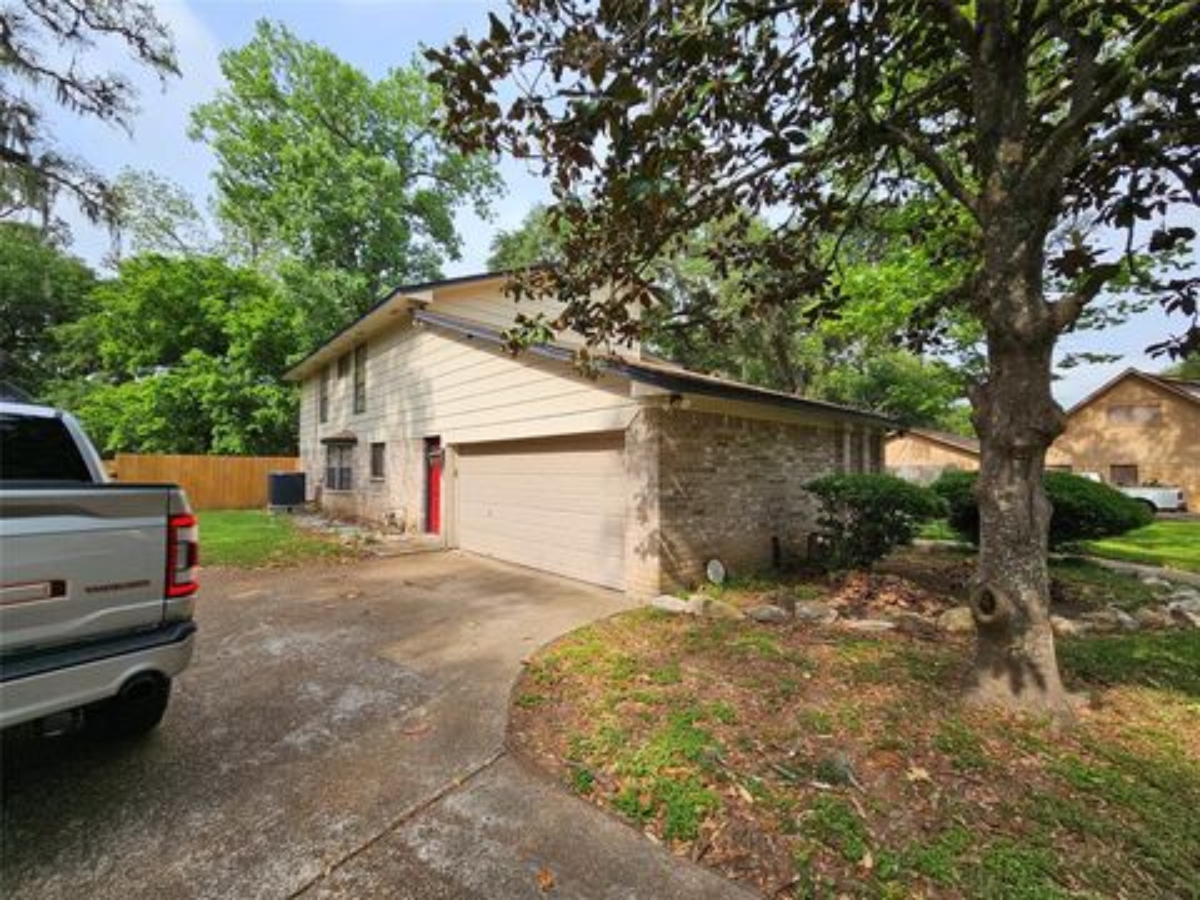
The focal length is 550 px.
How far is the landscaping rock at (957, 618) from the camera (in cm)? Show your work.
Endpoints: (936, 620), (973, 620)
Physical size ≈ 36.3 cm
Apparent size = 973 − 936 = 37 px
Distance = focal length × physical size ÷ apparent size = 550 × 36.3 ÷ 37 = 539.6 cm
